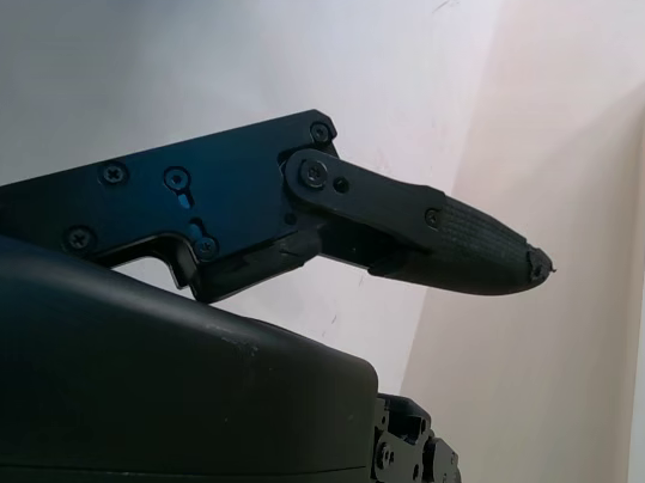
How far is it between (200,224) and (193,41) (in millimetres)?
171

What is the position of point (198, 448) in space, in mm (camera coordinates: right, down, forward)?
(-16, 27, 62)

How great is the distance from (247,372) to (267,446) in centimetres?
1.2

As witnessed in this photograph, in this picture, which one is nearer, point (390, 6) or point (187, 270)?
point (187, 270)

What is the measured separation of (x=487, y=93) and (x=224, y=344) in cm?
56.1

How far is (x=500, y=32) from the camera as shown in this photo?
0.570 m

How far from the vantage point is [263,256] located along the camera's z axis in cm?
8.4

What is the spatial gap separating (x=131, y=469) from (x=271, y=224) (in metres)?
0.043

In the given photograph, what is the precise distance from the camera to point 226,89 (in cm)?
23.9

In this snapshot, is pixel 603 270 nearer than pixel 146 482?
No

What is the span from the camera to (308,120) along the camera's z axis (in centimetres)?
9.0

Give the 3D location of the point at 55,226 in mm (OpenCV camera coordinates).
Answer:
(-39, -2, 71)

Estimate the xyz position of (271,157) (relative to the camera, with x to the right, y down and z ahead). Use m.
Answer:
(-0.009, -0.015, 0.085)

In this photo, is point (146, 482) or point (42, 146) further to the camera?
point (42, 146)

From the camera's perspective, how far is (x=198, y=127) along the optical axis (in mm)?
227

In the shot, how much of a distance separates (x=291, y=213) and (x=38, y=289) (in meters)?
0.042

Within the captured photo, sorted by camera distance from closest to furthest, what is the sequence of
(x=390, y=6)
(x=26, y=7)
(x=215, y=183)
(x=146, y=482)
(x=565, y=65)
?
(x=146, y=482)
(x=215, y=183)
(x=26, y=7)
(x=390, y=6)
(x=565, y=65)

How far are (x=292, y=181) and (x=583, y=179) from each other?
480 mm

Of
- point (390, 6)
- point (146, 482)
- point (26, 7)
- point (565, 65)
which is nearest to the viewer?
point (146, 482)

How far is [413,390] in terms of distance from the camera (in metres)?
0.473

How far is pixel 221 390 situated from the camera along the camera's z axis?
0.211 feet

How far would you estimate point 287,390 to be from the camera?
71 mm

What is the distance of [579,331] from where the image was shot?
0.429 m
